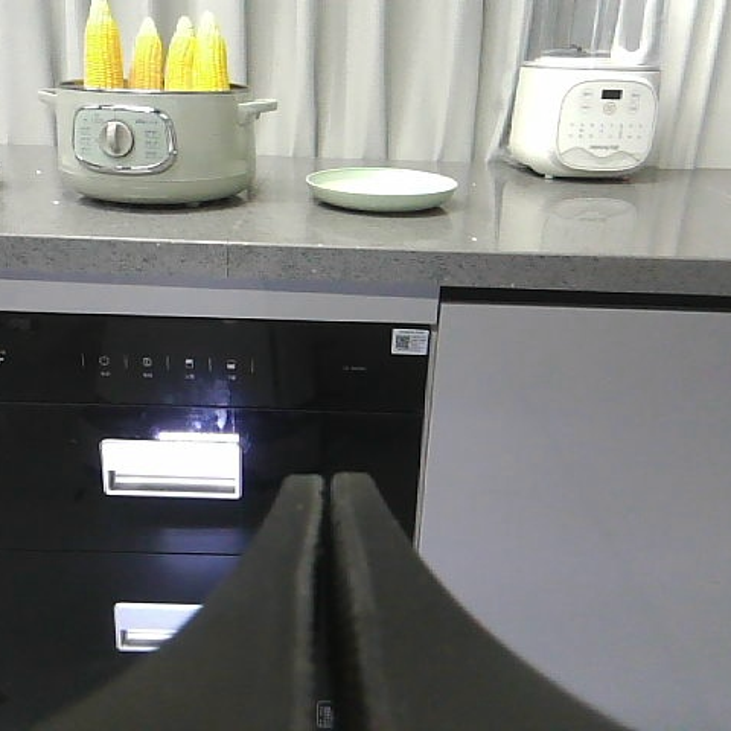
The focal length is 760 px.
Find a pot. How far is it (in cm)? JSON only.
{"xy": [133, 145], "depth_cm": 85.7}
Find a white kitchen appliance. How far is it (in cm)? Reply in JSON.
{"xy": [585, 102], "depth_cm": 113.8}
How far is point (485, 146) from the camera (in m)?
1.379
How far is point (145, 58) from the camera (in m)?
1.009
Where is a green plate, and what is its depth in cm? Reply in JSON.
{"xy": [399, 181], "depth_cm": 106.1}
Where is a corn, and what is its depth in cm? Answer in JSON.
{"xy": [102, 37], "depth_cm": 95.2}
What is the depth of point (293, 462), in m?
0.903
